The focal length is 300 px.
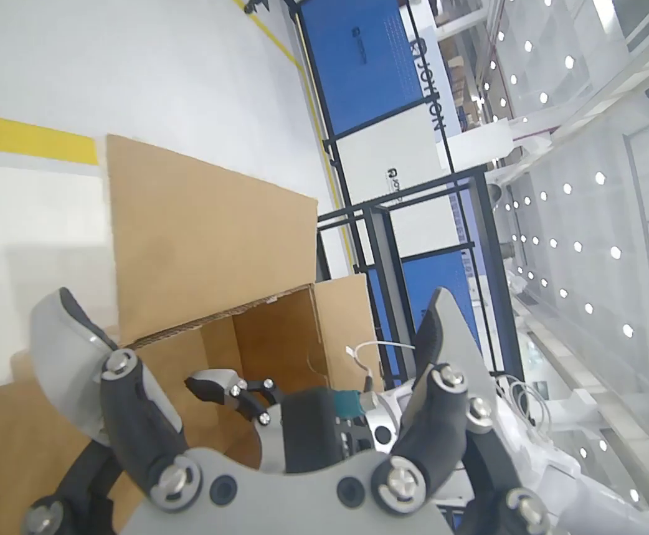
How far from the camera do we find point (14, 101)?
0.713m

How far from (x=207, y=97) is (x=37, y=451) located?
5.830 ft

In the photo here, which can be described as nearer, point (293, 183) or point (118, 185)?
point (118, 185)

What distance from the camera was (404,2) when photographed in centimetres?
282.6

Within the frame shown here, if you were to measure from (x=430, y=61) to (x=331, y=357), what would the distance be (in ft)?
10.962

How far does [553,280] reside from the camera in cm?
553.3

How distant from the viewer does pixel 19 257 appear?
23.2 cm

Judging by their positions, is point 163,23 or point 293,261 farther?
point 163,23

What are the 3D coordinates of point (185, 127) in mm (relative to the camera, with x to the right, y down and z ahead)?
(-660, -668, 1364)

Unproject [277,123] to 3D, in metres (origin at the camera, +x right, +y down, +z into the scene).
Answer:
(-0.364, -1.120, 2.312)

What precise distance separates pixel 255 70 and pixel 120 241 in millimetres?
2461

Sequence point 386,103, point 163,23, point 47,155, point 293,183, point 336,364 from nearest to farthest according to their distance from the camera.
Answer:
point 336,364, point 47,155, point 163,23, point 293,183, point 386,103

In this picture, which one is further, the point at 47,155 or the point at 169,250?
the point at 47,155

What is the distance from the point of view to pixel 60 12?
34.45 inches

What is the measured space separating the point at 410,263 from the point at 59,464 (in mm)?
3139

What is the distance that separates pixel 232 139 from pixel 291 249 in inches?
64.14

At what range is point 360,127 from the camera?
3.104 metres

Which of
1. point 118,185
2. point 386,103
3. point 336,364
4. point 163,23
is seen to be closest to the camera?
point 118,185

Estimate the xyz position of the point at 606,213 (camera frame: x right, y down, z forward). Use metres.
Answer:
(4.180, -0.805, 4.666)

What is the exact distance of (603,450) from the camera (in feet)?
14.393

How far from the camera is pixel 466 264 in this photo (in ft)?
9.847

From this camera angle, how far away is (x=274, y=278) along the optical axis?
30.9 cm

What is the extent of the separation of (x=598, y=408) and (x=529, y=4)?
596.1 centimetres
